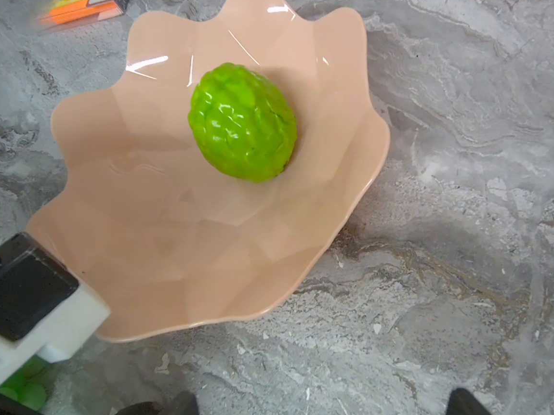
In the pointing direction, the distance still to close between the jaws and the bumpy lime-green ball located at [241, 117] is 5.9 in.
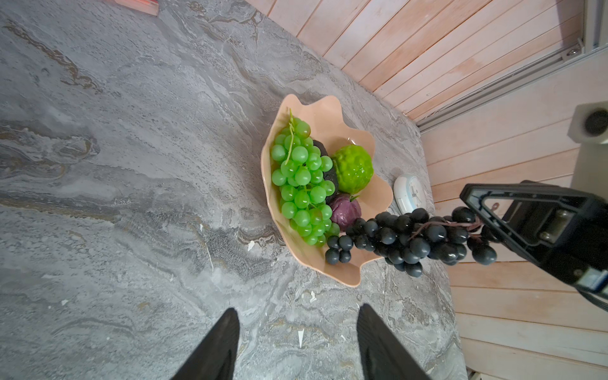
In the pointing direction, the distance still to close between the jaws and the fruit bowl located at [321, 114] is 10.5 in.
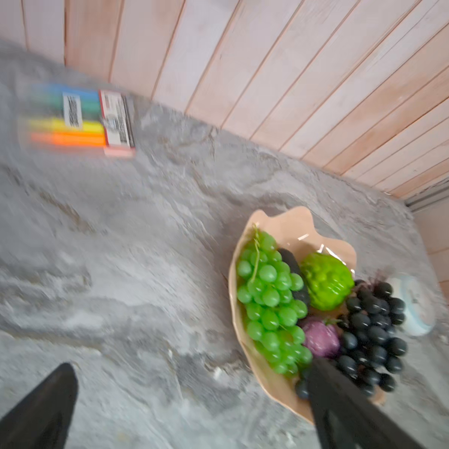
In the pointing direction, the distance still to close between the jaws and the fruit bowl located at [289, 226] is 10.1 in.
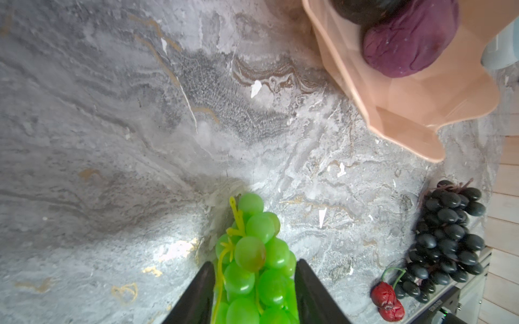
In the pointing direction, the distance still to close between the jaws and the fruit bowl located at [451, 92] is 4.4 in.
